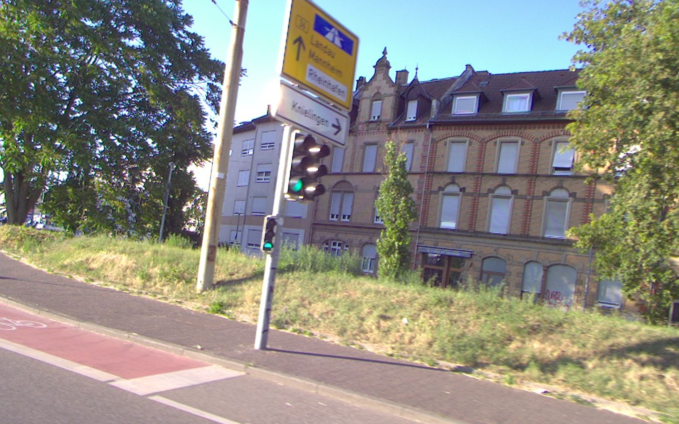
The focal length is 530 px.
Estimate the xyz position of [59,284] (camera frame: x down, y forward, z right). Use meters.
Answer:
(1.55, 11.29, -6.24)

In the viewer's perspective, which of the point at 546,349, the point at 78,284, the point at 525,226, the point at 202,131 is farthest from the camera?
the point at 525,226

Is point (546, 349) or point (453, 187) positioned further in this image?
point (453, 187)

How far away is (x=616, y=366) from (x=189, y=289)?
27.8 feet

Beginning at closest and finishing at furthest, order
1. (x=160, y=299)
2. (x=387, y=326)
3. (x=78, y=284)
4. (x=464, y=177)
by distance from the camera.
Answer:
(x=387, y=326) < (x=160, y=299) < (x=78, y=284) < (x=464, y=177)

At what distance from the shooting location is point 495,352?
8124 millimetres

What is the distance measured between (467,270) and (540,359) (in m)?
25.6

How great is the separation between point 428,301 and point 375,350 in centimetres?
203

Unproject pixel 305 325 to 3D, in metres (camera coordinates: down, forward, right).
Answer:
(1.96, 9.42, -0.62)

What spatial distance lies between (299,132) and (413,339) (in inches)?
151

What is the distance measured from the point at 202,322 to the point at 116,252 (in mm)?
7043

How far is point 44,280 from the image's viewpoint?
38.4 ft

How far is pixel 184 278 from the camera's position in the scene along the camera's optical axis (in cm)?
1257

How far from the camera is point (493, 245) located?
107ft

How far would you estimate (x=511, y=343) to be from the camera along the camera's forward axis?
27.6 feet

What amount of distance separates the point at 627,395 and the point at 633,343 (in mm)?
1547

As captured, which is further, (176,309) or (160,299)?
(160,299)

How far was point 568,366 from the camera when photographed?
759 cm

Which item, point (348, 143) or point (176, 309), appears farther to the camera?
point (176, 309)

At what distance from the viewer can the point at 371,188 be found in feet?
124

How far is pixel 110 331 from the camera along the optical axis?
23.8ft

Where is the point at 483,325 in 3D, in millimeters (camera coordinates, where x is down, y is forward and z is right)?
(1739, 8523, 2273)

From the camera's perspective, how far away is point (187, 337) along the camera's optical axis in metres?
7.43
